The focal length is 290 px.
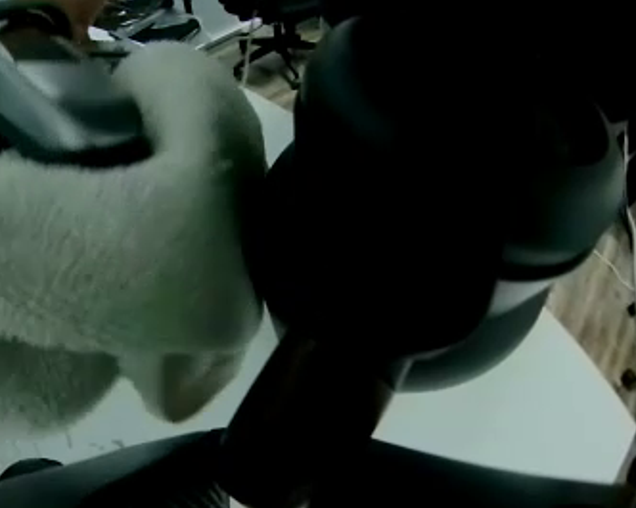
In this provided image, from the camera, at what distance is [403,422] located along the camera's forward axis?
0.226 metres

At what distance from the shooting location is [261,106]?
406mm

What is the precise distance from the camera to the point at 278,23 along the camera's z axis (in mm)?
2056

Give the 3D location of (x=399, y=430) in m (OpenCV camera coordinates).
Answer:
(0.075, 0.149, 0.223)

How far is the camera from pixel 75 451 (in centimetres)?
17.3

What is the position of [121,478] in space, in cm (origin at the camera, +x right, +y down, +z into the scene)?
(-3.5, 4.1, 3.5)

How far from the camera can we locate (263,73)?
217.0 cm

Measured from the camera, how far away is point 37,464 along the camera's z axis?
10.9cm

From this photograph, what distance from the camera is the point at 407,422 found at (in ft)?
0.740

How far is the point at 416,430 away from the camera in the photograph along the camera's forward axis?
8.79 inches

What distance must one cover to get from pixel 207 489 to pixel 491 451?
0.277 metres

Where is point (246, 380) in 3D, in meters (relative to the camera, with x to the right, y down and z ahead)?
(-0.058, 0.106, 0.221)

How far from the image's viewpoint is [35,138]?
2.08 inches
